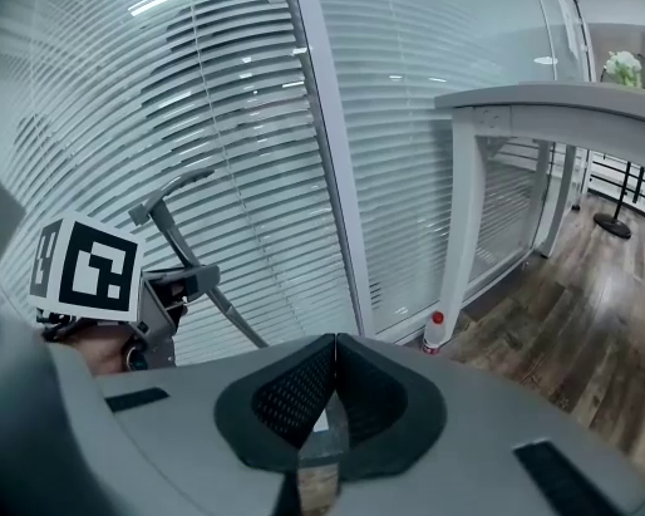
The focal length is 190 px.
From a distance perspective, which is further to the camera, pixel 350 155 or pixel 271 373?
pixel 350 155

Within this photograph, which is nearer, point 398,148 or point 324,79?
point 324,79

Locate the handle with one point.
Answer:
(223,304)

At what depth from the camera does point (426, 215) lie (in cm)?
39.6

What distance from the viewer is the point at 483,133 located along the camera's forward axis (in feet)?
0.648

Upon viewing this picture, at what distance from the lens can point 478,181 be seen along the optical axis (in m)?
0.274

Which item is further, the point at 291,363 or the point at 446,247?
the point at 446,247

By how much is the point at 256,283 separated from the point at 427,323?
476 millimetres

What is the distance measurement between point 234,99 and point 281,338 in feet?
1.681

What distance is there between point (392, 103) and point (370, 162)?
11.8cm

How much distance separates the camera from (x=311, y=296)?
433 mm

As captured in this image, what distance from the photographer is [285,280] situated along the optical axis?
39.1cm

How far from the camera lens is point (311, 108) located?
252mm

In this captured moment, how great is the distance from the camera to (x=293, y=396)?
2.89 inches

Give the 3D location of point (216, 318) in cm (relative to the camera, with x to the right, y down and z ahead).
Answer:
(-23.8, 13.6, 39.4)

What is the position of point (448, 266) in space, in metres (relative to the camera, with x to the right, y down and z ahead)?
(0.315, 0.026, 0.415)

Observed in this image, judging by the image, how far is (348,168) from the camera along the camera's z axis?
29.1 cm

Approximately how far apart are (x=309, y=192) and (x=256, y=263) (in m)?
0.166
